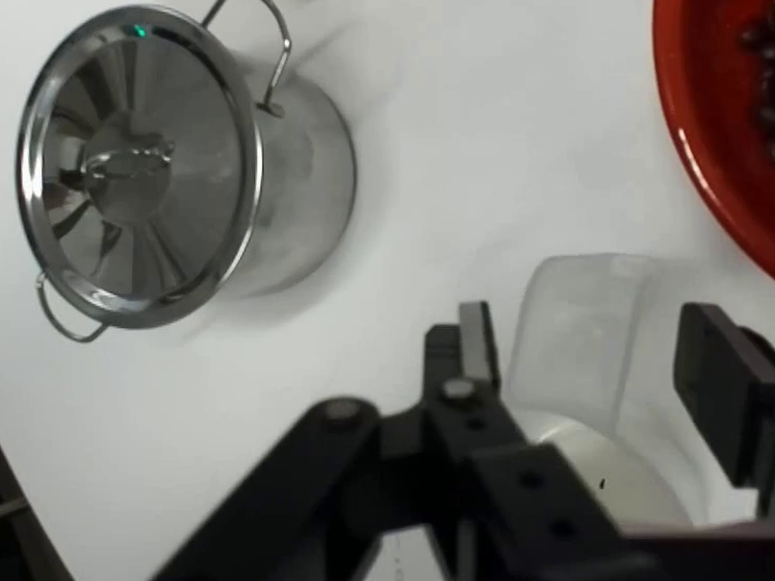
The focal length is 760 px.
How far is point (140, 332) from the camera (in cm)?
32.5
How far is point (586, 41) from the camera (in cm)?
25.2
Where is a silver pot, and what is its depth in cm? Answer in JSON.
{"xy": [186, 179], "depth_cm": 23.0}
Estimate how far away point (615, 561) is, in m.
0.083
